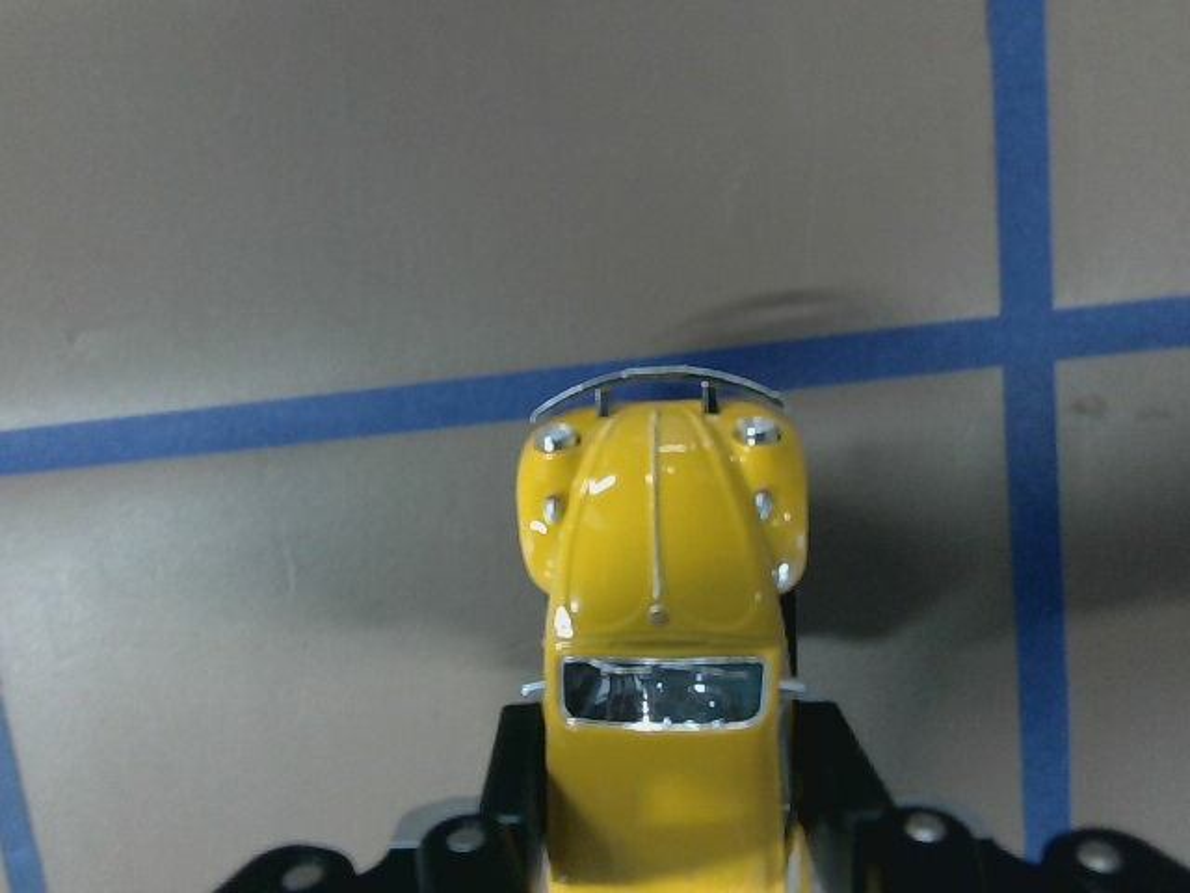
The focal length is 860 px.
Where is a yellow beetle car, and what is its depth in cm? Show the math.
Location: (659, 506)
Opposite edges: (545, 629), (783, 629)
Span in the image = 783 - 545 = 238 px
Actual span ≈ 3.5 cm
Depth = focal length * actual span / span in the image = 860 * 3.5 / 238 = 12.6 cm
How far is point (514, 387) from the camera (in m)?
0.18
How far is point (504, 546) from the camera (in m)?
0.19
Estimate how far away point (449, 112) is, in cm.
17.5
